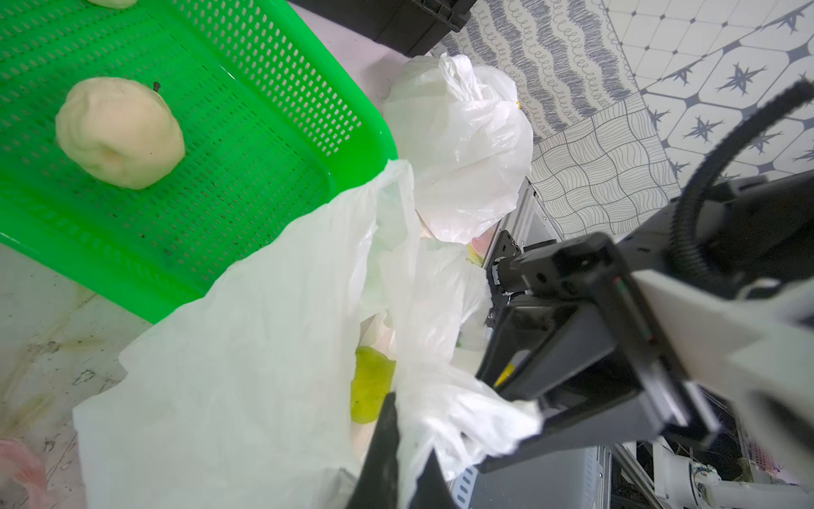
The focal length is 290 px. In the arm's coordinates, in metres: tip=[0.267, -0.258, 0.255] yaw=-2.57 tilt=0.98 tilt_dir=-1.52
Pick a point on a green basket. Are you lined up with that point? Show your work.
Green basket: pixel (286, 135)
Where the gripper would land if it went straight down: (252, 374)
Gap right in the image ~ -0.005 m (measured in the arm's xy plane; from this camera angle, the point appears right of the landing spot)
Gap up in the image ~ 0.249 m
Image right, in the arm's axes = (cos(yaw), sin(yaw)) = (cos(-2.57), sin(-2.57)) = (-0.841, -0.541)
Image up, in the arm's axes = (-sin(yaw), cos(yaw)) = (0.541, -0.841)
Move = gap right * image right + gap up * image up = -0.005 * (-0.841, -0.541) + 0.249 * (0.541, -0.841) = (0.139, -0.207) m
Goal = tip + move = (0.267, -0.258) + (0.139, -0.207) = (0.406, -0.465) m
Distance to move = sqrt(0.139**2 + (-0.207)**2) = 0.249 m
Lined up (within 0.02 m)? 0.249 >= 0.02, so no
